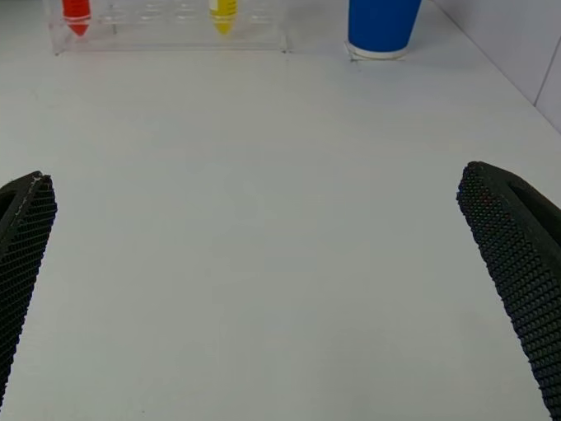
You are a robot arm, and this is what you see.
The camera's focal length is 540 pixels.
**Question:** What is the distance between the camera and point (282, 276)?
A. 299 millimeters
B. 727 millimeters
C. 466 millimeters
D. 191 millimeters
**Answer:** A.

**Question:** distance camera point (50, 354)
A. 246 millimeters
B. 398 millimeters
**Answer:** A.

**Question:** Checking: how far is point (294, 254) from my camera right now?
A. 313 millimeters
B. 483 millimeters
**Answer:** A.

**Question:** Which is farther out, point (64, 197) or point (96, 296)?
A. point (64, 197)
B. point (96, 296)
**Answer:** A.

